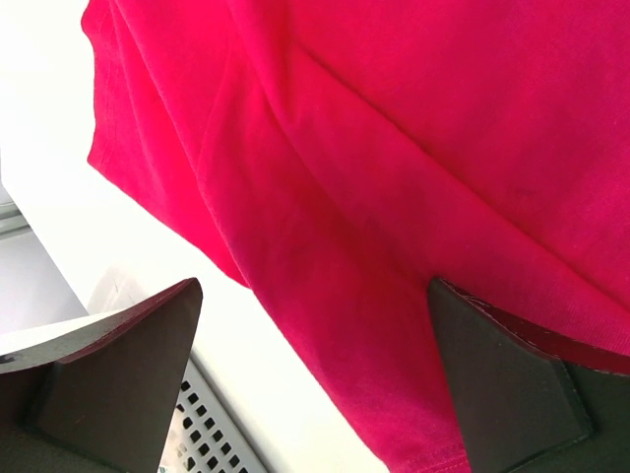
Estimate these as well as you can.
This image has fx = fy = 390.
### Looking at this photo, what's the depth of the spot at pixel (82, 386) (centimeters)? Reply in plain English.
Seen from the camera, the spot at pixel (82, 386) lies at a depth of 7.5 centimeters.

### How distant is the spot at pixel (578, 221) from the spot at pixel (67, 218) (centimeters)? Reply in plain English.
Measured in 3D, the distance from the spot at pixel (67, 218) to the spot at pixel (578, 221) is 39.6 centimeters.

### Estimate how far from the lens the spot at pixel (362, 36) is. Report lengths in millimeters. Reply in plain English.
From the lens, the spot at pixel (362, 36) is about 129 millimeters away.

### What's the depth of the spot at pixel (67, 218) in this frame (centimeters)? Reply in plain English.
The estimated depth of the spot at pixel (67, 218) from the camera is 35.7 centimeters.

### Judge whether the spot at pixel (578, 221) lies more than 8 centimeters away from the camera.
Yep.

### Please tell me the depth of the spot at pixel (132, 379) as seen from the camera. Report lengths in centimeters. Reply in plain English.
The spot at pixel (132, 379) lies at roughly 9.5 centimeters from the camera.

